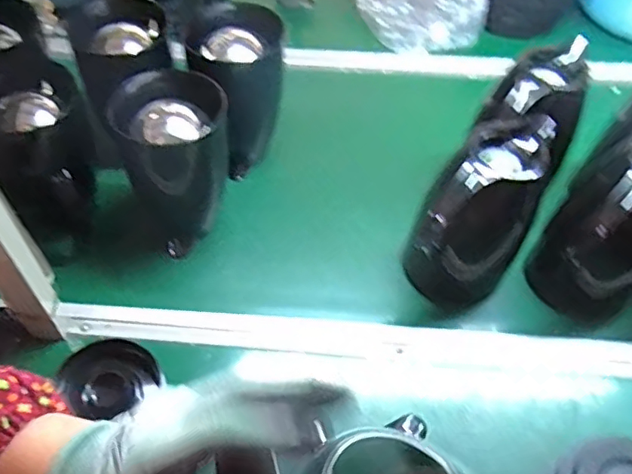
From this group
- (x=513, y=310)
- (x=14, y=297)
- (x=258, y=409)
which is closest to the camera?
(x=258, y=409)

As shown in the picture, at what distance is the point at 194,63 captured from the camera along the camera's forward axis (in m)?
0.732

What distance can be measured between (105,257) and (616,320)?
66.3 cm

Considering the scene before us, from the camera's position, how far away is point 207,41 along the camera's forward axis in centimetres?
74.4

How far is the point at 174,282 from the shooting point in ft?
2.402

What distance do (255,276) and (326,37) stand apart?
1.979 feet

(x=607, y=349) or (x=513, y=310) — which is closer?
(x=607, y=349)

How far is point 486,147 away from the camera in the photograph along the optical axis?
61.8 centimetres

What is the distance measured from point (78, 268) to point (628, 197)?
643 mm

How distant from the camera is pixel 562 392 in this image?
64.4 cm

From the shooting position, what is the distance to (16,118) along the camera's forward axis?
63.2 cm

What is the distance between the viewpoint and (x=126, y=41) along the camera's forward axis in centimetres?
74.3

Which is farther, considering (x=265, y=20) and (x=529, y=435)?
(x=265, y=20)

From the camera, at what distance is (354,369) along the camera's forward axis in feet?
2.187

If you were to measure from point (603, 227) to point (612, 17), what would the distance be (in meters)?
0.630

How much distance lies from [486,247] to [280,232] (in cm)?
27.2

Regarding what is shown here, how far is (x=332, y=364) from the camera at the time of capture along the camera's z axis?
0.671m

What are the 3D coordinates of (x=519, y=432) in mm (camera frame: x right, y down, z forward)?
(227, 223, 625)

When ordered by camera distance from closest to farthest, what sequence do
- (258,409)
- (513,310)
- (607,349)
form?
1. (258,409)
2. (607,349)
3. (513,310)

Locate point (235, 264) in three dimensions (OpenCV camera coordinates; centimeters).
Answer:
(-11.2, 4.1, 74.6)

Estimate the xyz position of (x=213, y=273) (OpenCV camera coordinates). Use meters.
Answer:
(-0.140, 0.052, 0.736)

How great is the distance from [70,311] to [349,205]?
418 mm

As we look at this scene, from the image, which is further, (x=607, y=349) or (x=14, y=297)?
(x=607, y=349)
